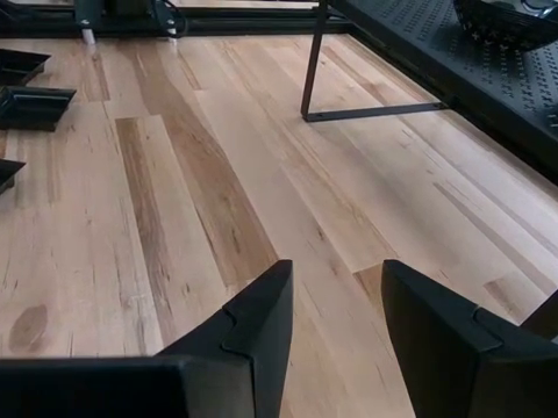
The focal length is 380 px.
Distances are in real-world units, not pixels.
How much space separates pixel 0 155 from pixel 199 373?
1.221 ft

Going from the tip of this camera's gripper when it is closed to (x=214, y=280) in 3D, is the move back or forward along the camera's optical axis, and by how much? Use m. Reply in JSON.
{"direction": "forward", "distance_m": 0.147}

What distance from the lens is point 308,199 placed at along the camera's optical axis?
0.326 m

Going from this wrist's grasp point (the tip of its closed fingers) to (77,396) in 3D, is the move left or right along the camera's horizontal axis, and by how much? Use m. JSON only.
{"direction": "left", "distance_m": 0.039}

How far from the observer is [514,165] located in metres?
0.400

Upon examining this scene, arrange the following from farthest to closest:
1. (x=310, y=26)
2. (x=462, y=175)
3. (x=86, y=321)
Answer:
(x=310, y=26) → (x=462, y=175) → (x=86, y=321)

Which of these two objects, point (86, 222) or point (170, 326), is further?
point (86, 222)

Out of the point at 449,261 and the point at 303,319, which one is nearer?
the point at 303,319

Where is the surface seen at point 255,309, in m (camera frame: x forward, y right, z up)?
(0.074, -0.004, -0.020)

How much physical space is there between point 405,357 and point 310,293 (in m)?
0.170

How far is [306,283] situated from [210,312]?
6.6 centimetres

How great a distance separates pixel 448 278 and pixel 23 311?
0.277m

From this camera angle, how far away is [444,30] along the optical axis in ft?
0.891

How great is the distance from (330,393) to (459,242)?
173 mm

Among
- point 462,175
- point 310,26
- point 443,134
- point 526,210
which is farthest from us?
point 310,26

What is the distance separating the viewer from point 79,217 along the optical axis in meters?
0.286

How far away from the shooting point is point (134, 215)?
0.293 metres

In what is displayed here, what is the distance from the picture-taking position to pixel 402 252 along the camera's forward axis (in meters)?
0.288

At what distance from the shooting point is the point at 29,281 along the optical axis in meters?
0.243

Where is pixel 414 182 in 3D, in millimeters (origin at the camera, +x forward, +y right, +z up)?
(358, 133, 26)

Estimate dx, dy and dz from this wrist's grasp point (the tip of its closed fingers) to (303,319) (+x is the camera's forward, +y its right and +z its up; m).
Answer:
(0.130, -0.004, -0.051)

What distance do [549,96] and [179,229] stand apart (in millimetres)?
253

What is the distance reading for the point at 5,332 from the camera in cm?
21.8

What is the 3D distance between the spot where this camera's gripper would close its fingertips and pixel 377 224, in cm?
21.2

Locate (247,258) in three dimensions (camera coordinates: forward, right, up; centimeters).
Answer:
(27.1, -2.2, -3.5)

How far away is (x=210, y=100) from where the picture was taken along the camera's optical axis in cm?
43.9

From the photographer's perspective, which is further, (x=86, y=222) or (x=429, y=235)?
(x=429, y=235)
